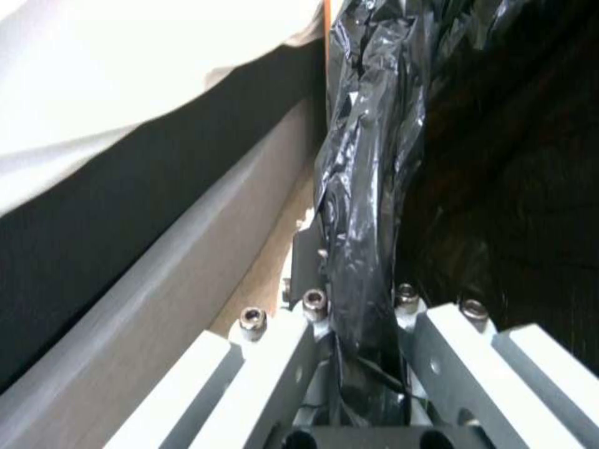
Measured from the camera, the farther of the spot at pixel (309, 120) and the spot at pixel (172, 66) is the spot at pixel (309, 120).
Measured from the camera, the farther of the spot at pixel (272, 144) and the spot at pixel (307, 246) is the spot at pixel (272, 144).
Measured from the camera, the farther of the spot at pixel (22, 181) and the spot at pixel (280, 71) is the spot at pixel (280, 71).
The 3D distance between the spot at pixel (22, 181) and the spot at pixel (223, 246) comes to 29.3 cm.
